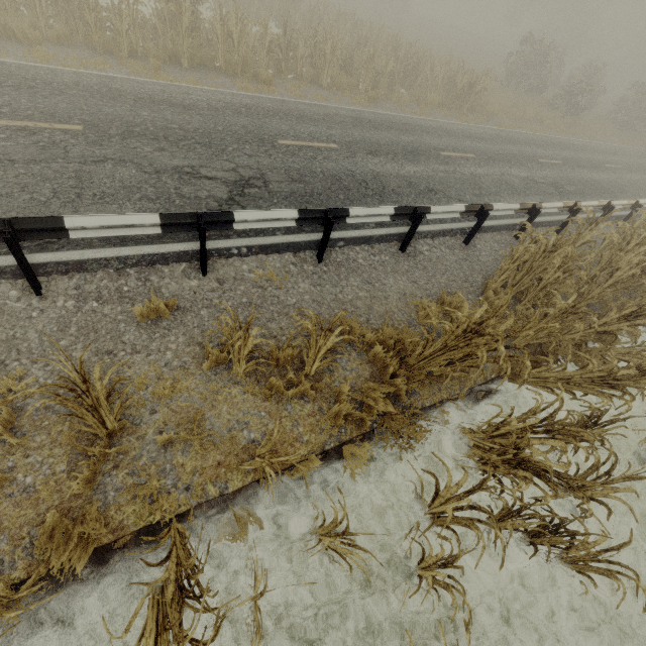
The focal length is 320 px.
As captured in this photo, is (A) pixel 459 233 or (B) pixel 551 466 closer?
(B) pixel 551 466

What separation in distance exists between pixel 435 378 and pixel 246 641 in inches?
141

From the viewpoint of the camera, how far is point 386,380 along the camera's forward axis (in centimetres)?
453

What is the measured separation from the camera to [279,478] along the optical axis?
3.66 m

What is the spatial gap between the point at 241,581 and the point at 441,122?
16576mm

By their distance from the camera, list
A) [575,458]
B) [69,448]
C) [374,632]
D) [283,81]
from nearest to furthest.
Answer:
1. [69,448]
2. [374,632]
3. [575,458]
4. [283,81]

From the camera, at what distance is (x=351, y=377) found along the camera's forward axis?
4500 millimetres

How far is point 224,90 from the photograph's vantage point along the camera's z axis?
32.6 ft

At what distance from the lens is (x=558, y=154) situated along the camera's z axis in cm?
1511

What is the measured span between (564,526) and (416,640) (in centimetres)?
205

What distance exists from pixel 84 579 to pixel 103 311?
2849 millimetres

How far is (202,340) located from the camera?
14.0 ft

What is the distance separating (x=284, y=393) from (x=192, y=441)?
1121 millimetres

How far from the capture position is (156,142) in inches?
262

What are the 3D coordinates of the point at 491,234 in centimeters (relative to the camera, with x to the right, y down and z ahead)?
(437, -230, 841)

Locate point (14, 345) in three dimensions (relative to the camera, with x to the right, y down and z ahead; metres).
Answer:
(-3.46, 0.25, 3.62)

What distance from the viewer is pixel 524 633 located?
376cm

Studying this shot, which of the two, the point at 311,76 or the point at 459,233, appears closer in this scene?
the point at 459,233

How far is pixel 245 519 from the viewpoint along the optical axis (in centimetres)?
332

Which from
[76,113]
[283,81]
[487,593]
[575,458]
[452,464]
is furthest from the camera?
[283,81]

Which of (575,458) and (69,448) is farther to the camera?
(575,458)

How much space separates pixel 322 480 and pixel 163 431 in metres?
1.92

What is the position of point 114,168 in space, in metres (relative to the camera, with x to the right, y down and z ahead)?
(-3.72, -2.76, 5.76)
